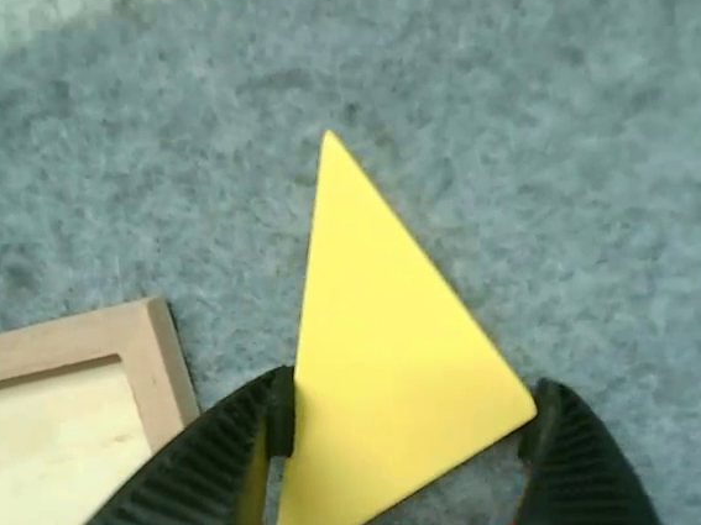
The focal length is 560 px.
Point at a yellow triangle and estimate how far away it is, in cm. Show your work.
Pixel: (404, 388)
Edge pixels: (298, 352), (516, 377)
Apparent size = √((516 − 298)² + (377 − 352)²) = 219 px
Physical size ≈ 4.3 cm
Distance from the camera = focal length × physical size ÷ apparent size = 560 × 4.3 ÷ 219 = 11.0 cm
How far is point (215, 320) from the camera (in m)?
0.126
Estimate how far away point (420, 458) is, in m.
0.111
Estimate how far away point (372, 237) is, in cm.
10.7
